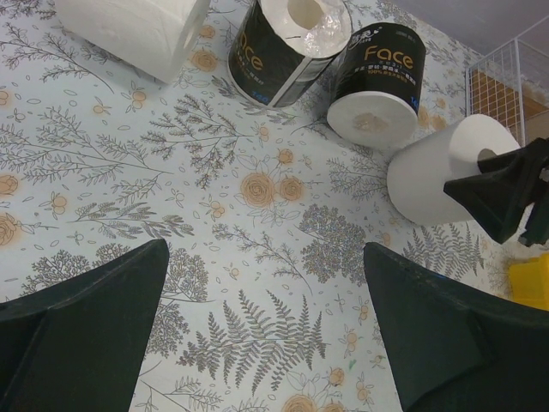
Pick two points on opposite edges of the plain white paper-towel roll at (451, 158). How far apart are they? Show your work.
True size ~ 13.9 cm
Edges: (411, 220), (480, 115)
Apparent size = sqrt((480 - 411)**2 + (220 - 115)**2) = 126 px
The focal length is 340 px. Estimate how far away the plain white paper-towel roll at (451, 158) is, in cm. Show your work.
Depth = focal length * true size / apparent size = 340 * 13.9 / 126 = 37.5 cm
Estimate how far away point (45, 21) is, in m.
0.327
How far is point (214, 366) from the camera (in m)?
0.319
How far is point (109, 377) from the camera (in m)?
0.097
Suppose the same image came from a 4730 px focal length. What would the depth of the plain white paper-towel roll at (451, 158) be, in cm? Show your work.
Depth = focal length * true size / apparent size = 4730 * 13.9 / 126 = 521.8 cm
